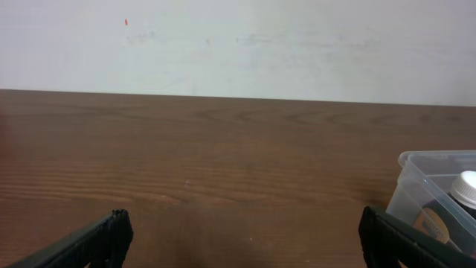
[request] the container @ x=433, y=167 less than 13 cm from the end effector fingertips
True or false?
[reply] false
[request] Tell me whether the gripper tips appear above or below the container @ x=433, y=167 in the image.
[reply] below
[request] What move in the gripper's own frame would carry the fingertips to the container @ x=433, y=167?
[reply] 22.6 cm to the right, 8.5 cm down, 16.3 cm forward
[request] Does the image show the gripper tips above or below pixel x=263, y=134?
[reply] below
